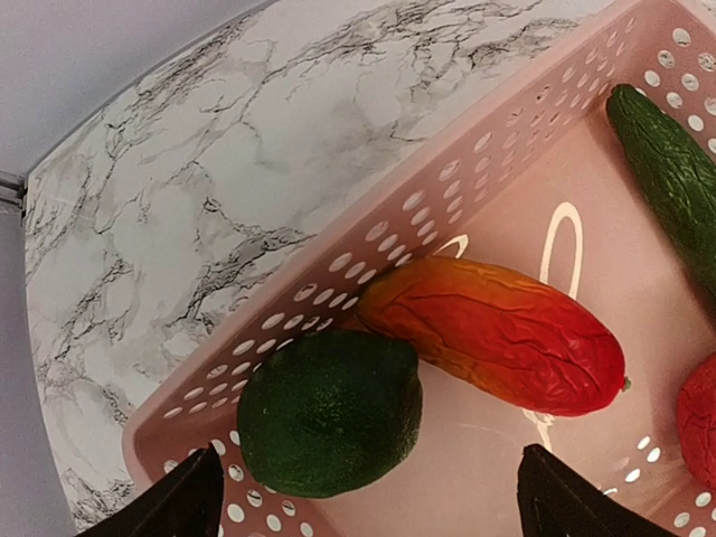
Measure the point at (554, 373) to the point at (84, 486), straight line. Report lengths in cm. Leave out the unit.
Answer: 35.9
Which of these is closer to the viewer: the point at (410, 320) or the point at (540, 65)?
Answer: point at (540, 65)
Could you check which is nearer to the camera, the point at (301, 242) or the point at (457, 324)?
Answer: point at (457, 324)
